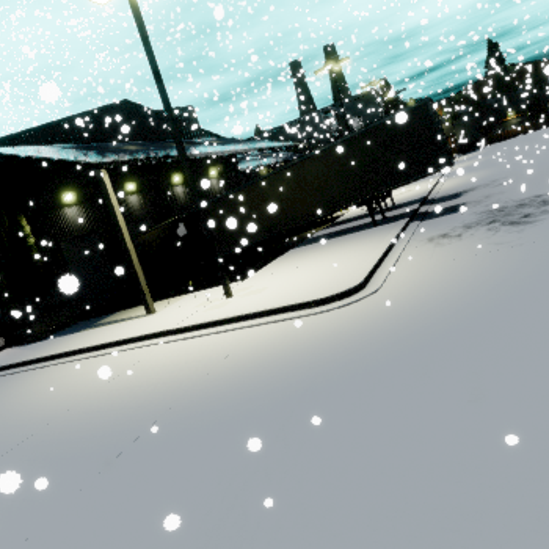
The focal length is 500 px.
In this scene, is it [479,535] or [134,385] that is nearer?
[479,535]

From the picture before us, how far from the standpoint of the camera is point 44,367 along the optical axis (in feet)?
49.8

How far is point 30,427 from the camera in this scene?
9.60m

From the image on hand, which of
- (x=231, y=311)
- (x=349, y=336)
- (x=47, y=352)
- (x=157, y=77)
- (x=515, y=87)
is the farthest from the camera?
(x=515, y=87)

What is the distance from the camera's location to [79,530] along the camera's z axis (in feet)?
17.6

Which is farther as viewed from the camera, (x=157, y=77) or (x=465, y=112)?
(x=465, y=112)

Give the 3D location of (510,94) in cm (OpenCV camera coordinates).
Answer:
(3450, -2638, 8009)

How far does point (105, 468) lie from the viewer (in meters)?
6.81

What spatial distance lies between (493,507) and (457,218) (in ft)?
54.1

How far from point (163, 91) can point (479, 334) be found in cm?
1139

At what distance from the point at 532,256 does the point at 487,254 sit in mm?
1393

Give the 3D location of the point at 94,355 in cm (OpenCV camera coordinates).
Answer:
(-541, 243, 1445)

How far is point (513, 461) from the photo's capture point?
15.2 feet

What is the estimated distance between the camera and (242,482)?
216 inches

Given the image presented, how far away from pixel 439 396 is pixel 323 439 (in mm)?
1522

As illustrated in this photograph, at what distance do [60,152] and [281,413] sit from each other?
637 inches

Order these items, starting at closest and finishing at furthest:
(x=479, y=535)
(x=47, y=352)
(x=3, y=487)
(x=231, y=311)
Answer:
(x=3, y=487), (x=479, y=535), (x=231, y=311), (x=47, y=352)

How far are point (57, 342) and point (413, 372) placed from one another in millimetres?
14520

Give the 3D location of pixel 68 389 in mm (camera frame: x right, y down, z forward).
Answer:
(-5055, 2821, 11665)

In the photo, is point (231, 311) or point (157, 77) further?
point (157, 77)

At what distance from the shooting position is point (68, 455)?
765cm

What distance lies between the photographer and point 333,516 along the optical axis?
4509mm

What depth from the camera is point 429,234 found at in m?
17.9
